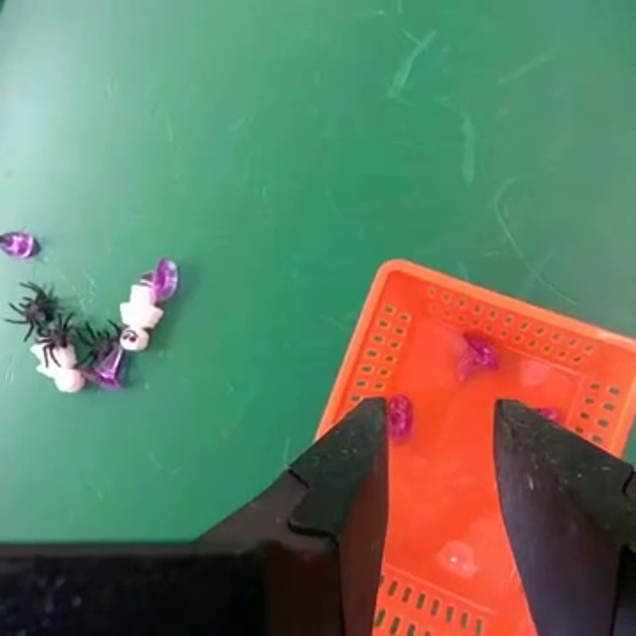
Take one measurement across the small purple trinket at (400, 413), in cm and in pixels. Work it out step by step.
Actual size ≈ 2.2 cm
Endpoints: (400, 396), (400, 440)
Apparent size = 440 - 396 = 44 px
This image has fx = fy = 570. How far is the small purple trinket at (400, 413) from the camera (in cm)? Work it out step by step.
Distance from the camera = focal length · actual size / apparent size = 570 · 2.2 / 44 = 28.5 cm
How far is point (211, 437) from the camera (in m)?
0.31
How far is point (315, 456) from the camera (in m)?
0.08
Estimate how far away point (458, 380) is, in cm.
28.2
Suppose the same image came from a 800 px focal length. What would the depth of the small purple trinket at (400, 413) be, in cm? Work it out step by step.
Distance from the camera = focal length · actual size / apparent size = 800 · 2.2 / 44 = 40.0 cm
